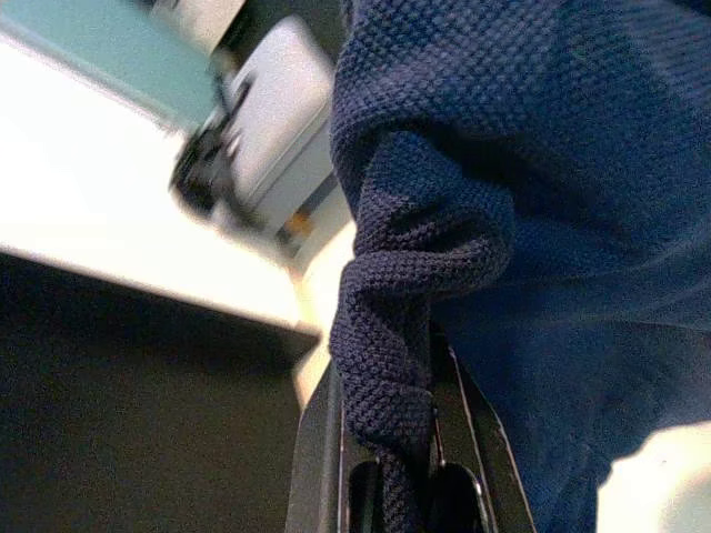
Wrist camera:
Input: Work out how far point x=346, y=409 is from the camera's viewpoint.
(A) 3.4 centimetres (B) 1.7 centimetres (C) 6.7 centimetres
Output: (C)
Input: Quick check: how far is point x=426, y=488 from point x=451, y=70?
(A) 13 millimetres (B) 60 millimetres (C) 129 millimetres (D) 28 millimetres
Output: (B)
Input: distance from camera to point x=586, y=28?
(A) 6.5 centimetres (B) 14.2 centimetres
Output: (A)
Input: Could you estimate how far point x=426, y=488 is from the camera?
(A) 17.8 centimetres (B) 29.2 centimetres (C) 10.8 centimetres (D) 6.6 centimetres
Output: (D)
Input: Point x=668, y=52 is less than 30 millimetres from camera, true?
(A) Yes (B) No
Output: (B)
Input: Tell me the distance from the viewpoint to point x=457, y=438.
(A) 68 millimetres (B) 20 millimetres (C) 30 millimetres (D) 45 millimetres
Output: (A)
